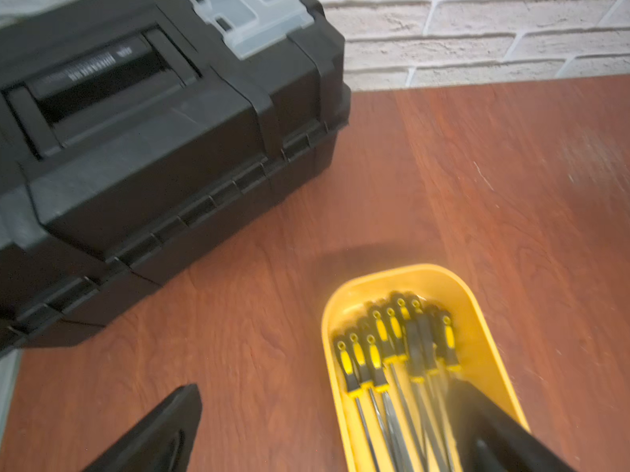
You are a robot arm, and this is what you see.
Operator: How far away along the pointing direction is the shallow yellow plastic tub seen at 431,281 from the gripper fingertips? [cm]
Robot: 20 cm
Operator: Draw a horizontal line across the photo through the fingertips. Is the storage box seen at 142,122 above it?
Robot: Yes
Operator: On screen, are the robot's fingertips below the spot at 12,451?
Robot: No
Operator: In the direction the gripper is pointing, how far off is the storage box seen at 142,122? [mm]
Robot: 158 mm
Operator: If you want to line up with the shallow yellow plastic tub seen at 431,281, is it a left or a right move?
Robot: Right
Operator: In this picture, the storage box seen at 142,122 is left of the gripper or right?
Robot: Left
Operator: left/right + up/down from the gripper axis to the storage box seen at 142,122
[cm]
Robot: 14 cm to the left / 7 cm up
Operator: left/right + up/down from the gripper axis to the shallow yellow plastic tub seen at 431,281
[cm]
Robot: 12 cm to the right / 10 cm down
